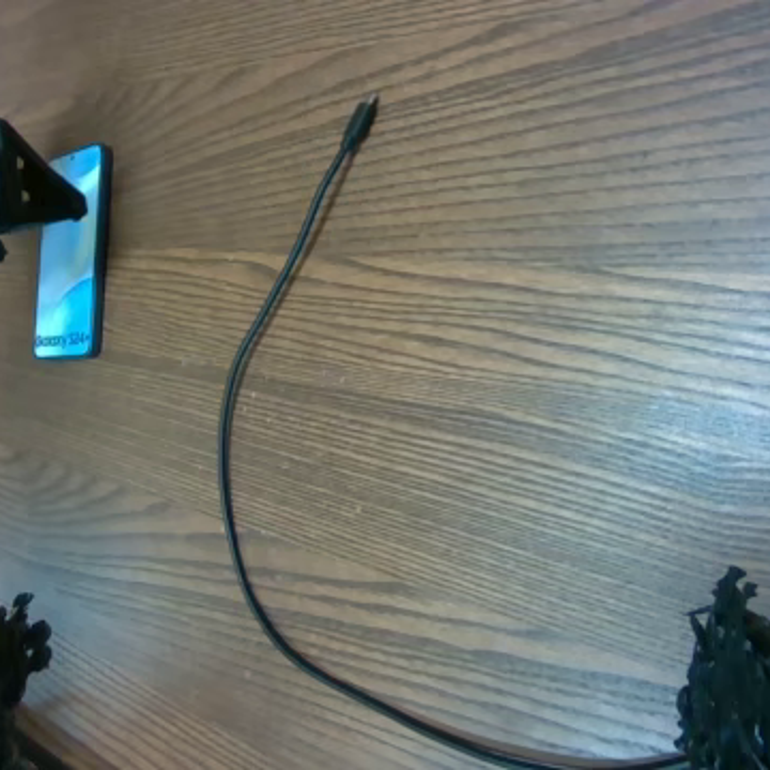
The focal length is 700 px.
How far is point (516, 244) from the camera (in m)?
0.330
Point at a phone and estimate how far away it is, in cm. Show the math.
Location: (67, 339)
Opposite edges: (67, 357), (79, 148)
Size in pixels = √((79 − 67)² + (357 − 148)²) = 209 px
Actual size ≈ 15.6 cm
Distance = focal length × actual size / size in pixels = 700 × 15.6 / 209 = 52.2 cm
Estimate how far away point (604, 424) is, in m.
0.302
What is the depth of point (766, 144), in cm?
27.5
